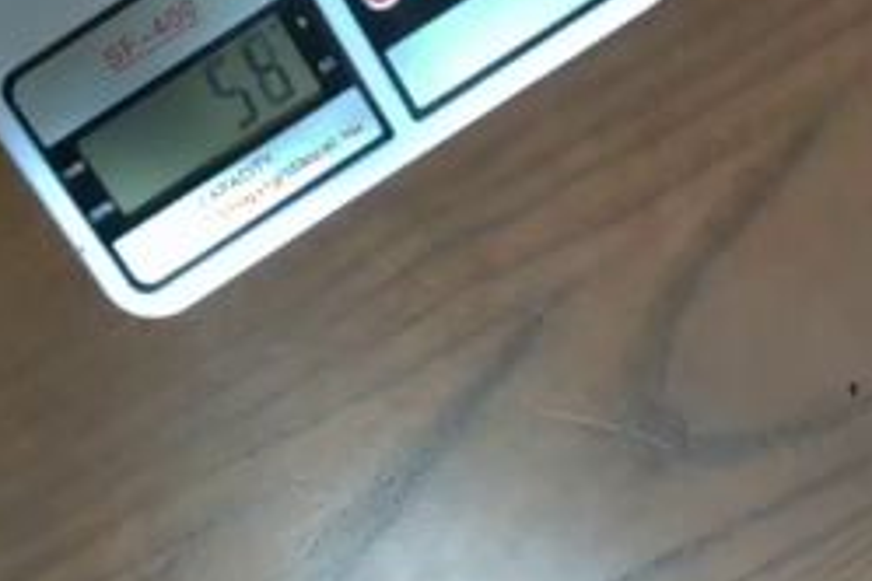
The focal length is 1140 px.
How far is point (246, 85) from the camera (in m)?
0.248
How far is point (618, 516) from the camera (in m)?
0.284
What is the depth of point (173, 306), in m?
0.256
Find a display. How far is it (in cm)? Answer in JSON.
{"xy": [243, 89], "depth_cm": 24.8}
